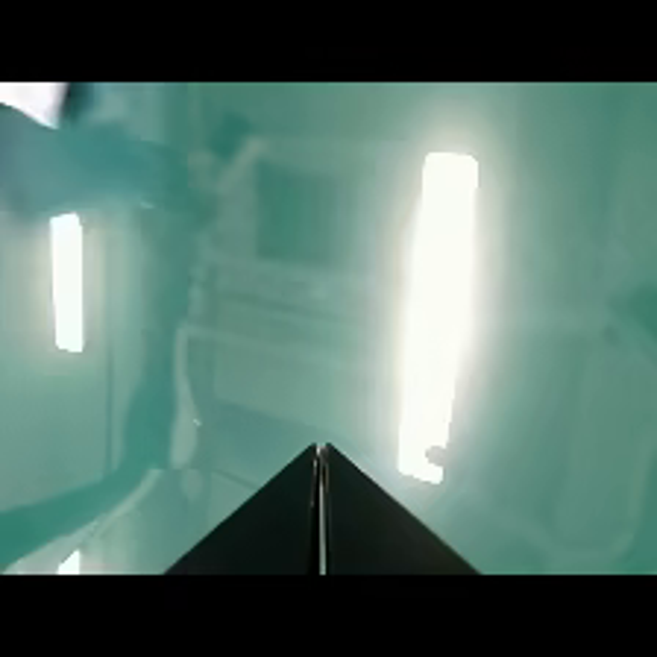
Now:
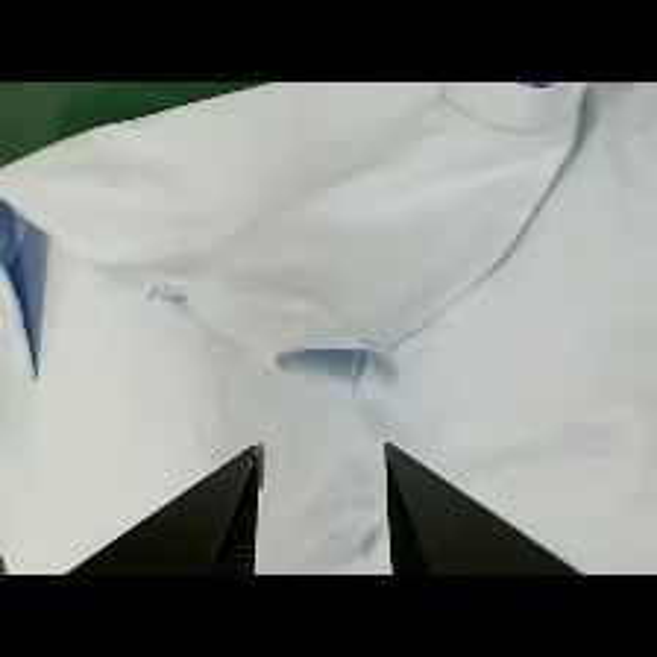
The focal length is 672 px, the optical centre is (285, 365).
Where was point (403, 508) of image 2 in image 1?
on the gripper
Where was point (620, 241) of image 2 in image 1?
out of view
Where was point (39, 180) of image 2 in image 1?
out of view
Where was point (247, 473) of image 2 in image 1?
on the gripper
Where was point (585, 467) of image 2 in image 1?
out of view
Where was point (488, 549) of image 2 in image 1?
on the gripper
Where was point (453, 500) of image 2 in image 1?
on the gripper
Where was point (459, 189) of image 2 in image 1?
out of view
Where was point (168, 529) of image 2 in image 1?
on the gripper
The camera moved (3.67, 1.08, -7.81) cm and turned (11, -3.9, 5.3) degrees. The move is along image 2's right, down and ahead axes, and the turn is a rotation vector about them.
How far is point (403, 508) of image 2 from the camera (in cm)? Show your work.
Match in image 1: it moves with the camera, so can't triangulate
Depth ~ 14.8 cm
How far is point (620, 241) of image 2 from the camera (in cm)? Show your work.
Match in image 1: out of view, so can't triangulate
Depth ~ 32.0 cm
